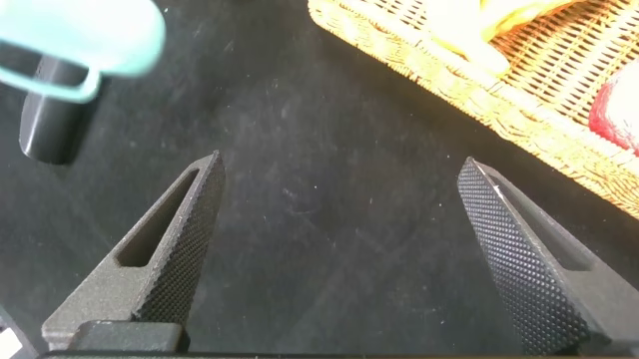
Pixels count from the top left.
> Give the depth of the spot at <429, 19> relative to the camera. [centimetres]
22.2 centimetres
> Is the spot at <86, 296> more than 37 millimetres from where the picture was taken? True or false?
true
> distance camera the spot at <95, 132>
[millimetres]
360 millimetres
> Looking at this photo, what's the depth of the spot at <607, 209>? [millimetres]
232 millimetres
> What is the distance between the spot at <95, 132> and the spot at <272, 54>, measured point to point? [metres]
0.220 metres
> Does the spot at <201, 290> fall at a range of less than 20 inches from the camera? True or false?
true
